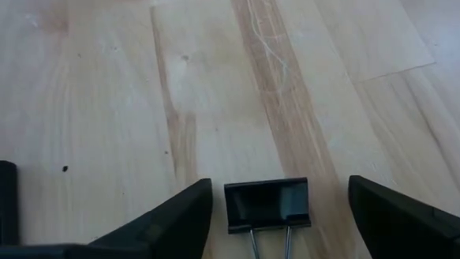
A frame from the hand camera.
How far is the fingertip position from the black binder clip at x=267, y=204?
10 millimetres
